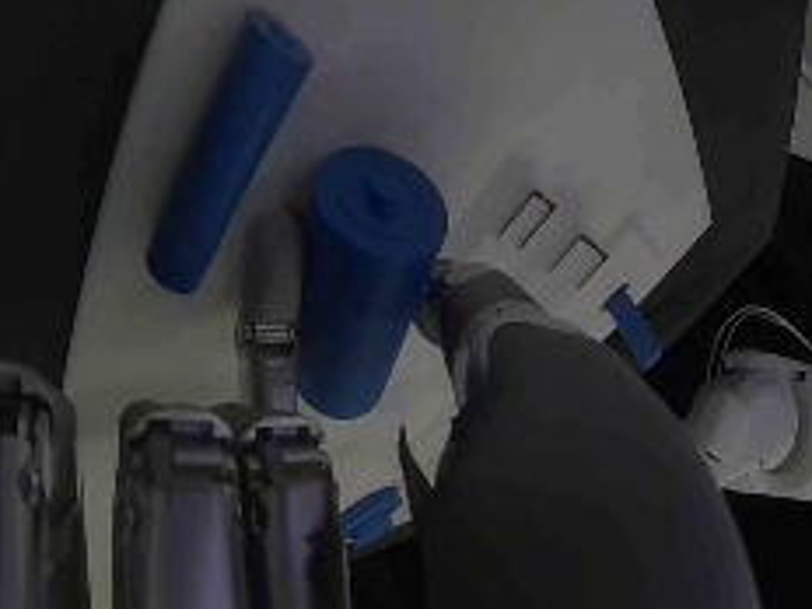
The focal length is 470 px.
If the gripper were lined up over the longer blue peg at (225, 148) but meant to reach the stubby blue cylinder at (365, 274), which way should it shift in the image, right or left?
right

If you pan a magnifier upward starting at the photo's bottom edge, which of the longer blue peg at (225, 148) or the stubby blue cylinder at (365, 274) does it pass over first?
the stubby blue cylinder

Suppose the longer blue peg at (225, 148) is centered in the frame; which way should the camera turn to center the stubby blue cylinder at (365, 274) instead, left or right?
right

